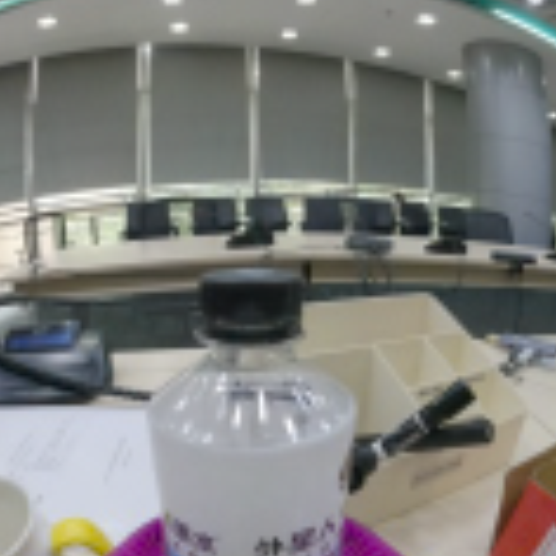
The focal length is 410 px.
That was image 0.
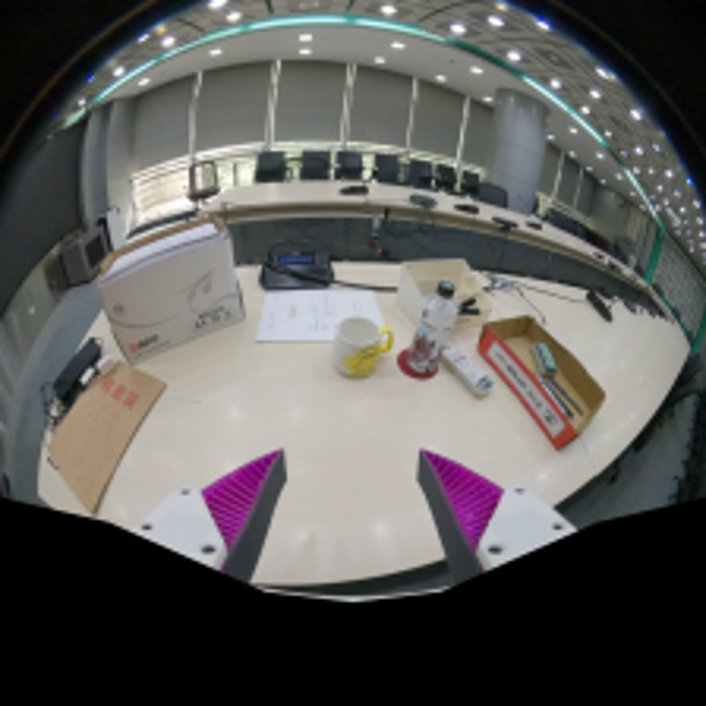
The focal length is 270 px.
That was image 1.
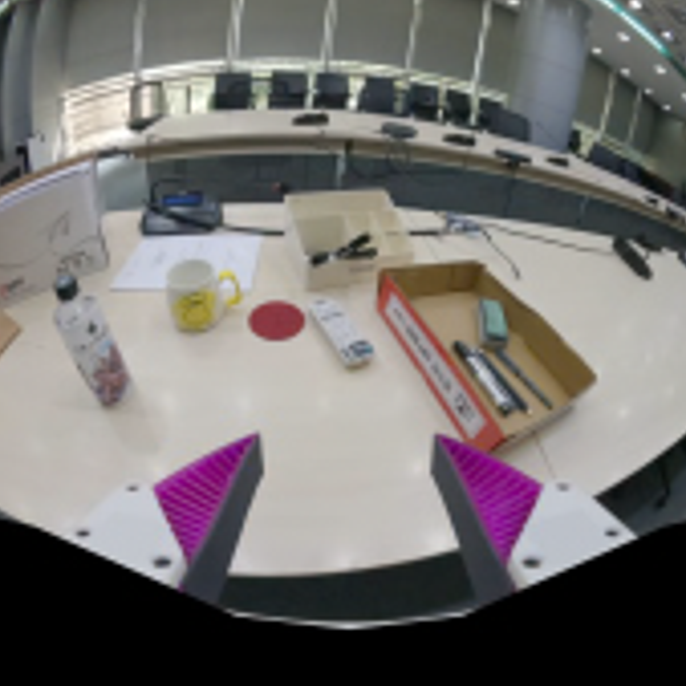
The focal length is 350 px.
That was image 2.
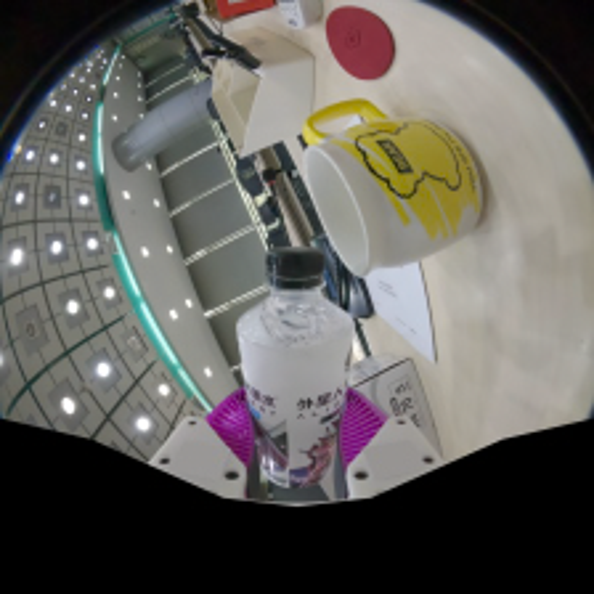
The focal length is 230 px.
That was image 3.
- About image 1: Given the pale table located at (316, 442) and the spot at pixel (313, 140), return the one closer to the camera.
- the pale table located at (316, 442)
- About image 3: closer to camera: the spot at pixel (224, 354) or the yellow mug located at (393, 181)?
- the yellow mug located at (393, 181)
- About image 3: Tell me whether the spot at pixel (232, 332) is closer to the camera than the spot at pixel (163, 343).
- no
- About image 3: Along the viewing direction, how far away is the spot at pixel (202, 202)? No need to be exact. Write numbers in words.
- sixteen feet
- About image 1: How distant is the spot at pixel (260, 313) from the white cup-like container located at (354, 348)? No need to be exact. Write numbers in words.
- one foot
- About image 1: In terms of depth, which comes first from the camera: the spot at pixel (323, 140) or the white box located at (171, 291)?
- the white box located at (171, 291)
